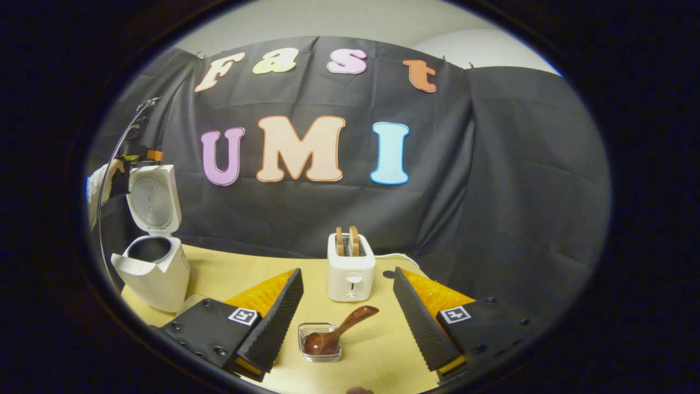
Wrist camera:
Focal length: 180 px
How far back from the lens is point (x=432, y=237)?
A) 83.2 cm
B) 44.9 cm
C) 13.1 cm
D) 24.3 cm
A)
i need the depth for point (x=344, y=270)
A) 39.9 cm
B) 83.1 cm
A)
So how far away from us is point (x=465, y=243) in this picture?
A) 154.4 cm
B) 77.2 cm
B)
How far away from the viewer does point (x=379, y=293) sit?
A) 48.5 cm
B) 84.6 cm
A)
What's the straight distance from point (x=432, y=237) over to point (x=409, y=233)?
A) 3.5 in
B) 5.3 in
B)
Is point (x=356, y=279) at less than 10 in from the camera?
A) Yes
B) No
B)
